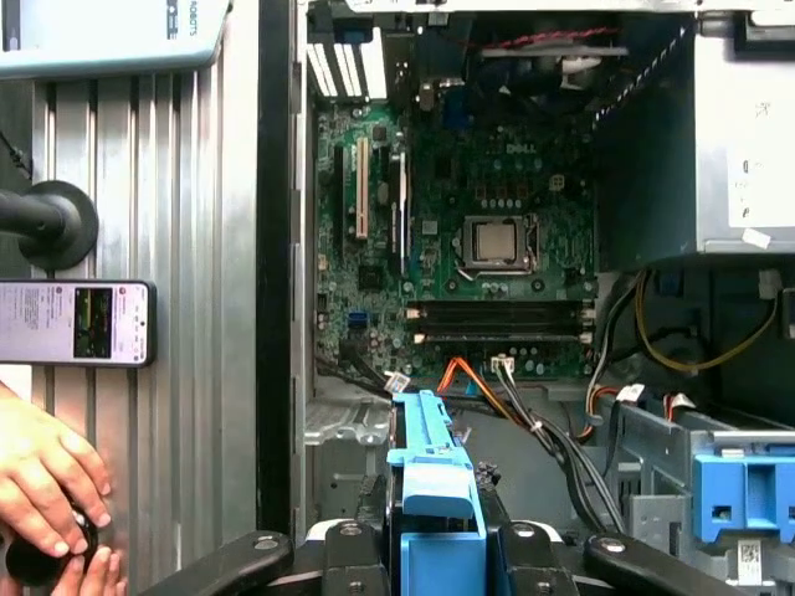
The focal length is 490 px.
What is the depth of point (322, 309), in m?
0.43
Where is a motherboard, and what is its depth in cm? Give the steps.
Location: (456, 239)
Endpoints: (318, 241), (594, 244)
Apparent size = √((594 - 318)² + (244 - 241)²) = 276 px
Physical size ≈ 24.3 cm
Depth = focal length · physical size / apparent size = 490 · 24.3 / 276 = 43.1 cm
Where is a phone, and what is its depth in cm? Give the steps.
Location: (56, 322)
Endpoints: (77, 363), (78, 280)
Apparent size = √((78 - 77)² + (363 - 280)²) = 83 px
Physical size ≈ 7.6 cm
Depth = focal length · physical size / apparent size = 490 · 7.6 / 83 = 44.9 cm
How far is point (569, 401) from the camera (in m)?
0.44
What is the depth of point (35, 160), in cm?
45.8
